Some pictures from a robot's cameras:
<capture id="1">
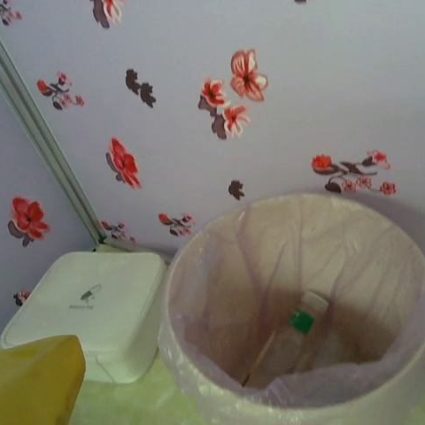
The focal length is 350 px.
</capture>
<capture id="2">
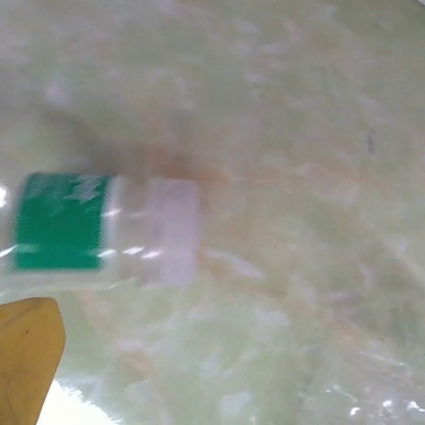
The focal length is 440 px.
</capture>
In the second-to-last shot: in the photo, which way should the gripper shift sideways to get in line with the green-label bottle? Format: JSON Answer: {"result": "right"}
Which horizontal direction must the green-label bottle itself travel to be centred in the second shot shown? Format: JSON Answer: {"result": "right"}
